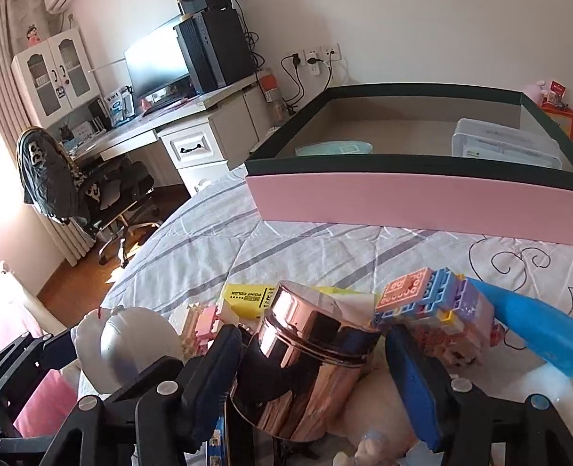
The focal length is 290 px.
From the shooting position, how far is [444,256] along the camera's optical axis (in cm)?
17.5

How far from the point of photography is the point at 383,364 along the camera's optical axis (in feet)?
0.350

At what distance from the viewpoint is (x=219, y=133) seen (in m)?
1.064

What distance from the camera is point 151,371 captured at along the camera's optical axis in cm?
10.1

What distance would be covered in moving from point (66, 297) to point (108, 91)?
157.9 centimetres

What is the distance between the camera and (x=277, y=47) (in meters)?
1.229

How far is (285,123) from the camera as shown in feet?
0.949

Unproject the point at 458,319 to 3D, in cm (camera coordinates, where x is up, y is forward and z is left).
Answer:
(-3.1, 8.9, -6.3)

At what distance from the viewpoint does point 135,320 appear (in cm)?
11.8

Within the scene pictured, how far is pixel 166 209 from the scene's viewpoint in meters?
2.067

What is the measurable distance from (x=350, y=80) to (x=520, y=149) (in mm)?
1269

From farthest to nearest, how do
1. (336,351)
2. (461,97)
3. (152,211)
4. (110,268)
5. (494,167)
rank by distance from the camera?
(152,211) > (110,268) > (461,97) > (494,167) > (336,351)

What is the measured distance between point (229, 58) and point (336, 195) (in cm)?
119.4

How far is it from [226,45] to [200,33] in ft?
0.464

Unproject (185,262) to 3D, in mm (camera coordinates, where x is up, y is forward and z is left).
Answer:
(-24, 245, 90)

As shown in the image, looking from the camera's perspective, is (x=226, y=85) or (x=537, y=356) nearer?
(x=537, y=356)

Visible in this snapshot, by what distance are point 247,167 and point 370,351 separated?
0.600 ft

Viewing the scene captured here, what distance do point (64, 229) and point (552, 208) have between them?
8.551 feet

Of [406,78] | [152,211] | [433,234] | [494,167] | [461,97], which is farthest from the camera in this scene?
[152,211]

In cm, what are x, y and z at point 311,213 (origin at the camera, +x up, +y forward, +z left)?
(1.6, 23.7, -2.1)

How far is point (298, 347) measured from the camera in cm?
8.8

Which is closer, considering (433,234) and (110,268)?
(433,234)

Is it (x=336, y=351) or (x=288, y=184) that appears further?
(x=288, y=184)
